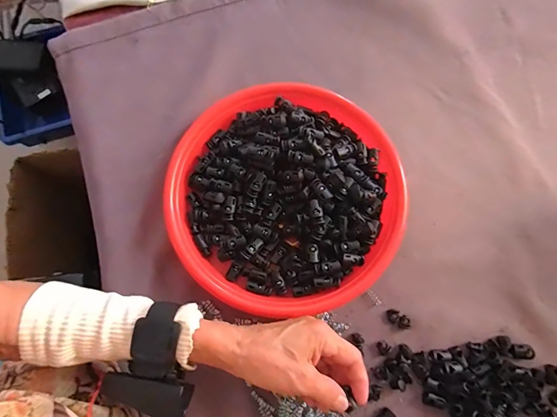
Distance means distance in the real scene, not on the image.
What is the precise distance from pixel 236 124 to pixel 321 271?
19.5cm

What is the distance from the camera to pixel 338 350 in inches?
11.65

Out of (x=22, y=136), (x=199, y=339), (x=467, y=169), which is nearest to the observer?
(x=199, y=339)

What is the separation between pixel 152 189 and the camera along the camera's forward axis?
410mm

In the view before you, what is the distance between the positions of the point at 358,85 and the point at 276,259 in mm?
241

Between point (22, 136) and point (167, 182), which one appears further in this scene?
point (22, 136)

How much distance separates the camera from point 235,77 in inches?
16.71

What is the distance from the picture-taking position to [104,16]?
46.5 cm

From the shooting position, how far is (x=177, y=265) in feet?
1.226

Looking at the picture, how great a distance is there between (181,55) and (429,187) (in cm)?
34.7

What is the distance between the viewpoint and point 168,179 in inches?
15.11

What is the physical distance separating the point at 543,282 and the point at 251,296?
0.307 meters

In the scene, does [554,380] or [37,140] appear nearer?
[554,380]

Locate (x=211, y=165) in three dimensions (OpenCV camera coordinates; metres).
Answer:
(-0.075, -0.048, 0.390)

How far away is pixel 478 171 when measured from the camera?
1.331ft

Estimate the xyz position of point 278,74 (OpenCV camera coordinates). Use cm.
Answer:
(0.0, -16.4, 42.8)

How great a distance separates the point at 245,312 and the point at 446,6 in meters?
0.458

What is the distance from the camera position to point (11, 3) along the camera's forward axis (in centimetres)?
77.5

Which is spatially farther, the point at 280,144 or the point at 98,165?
the point at 98,165

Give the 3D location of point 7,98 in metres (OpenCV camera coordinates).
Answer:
(-0.575, -0.233, 0.740)

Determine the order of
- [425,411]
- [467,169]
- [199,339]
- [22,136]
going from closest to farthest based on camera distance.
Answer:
[199,339] < [425,411] < [467,169] < [22,136]

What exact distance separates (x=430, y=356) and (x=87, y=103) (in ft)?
1.606

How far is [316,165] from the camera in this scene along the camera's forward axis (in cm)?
37.7
